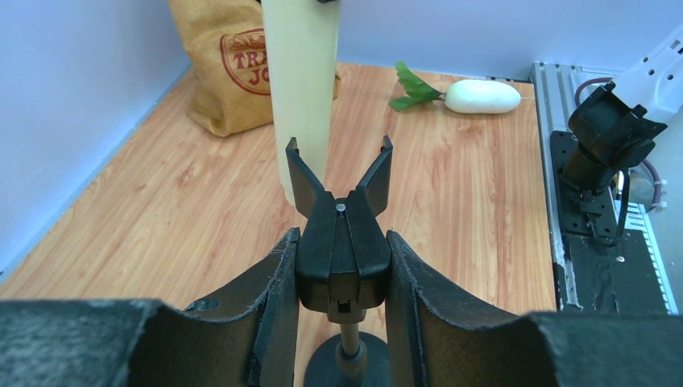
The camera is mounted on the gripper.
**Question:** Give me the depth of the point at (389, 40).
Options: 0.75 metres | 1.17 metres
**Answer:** 0.75 metres

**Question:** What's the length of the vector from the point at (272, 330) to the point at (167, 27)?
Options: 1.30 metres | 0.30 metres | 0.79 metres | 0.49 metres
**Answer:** 0.79 metres

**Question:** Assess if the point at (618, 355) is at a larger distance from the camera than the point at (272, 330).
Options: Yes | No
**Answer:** No

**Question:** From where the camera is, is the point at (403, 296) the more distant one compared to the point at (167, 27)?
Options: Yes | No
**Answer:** No

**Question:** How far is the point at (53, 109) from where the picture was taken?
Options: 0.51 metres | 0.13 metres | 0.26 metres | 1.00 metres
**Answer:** 0.51 metres

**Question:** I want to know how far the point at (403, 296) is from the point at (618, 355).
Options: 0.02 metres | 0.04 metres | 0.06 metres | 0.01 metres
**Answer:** 0.06 metres

